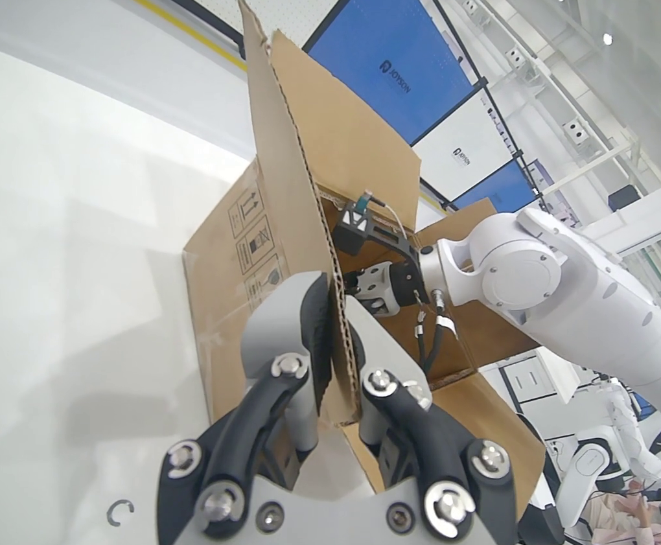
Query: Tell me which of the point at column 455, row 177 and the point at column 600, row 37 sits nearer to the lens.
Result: The point at column 455, row 177
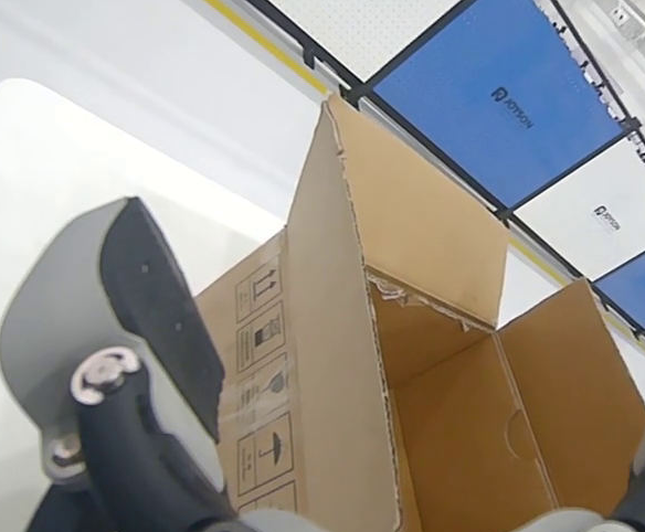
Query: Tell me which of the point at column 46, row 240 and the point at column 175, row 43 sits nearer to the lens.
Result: The point at column 46, row 240
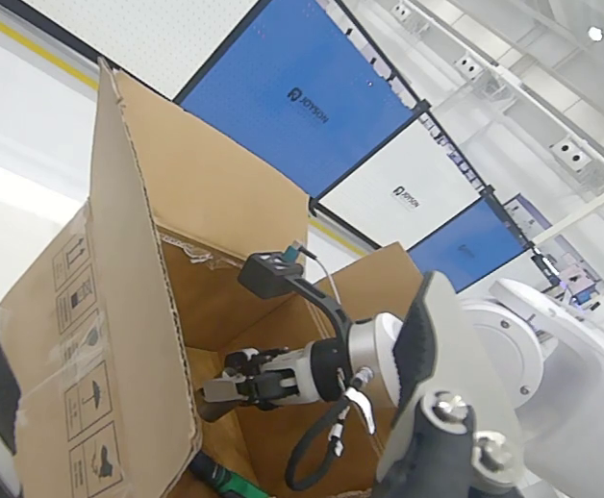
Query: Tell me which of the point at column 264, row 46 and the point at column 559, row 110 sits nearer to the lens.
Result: The point at column 264, row 46
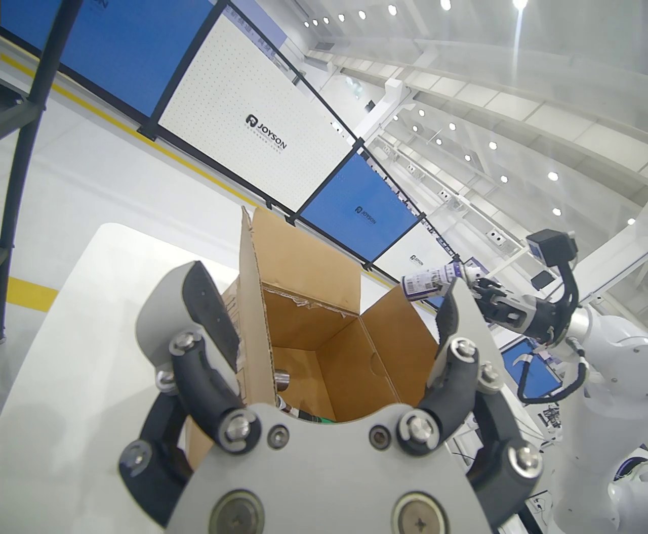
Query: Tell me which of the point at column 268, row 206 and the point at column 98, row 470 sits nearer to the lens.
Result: The point at column 98, row 470
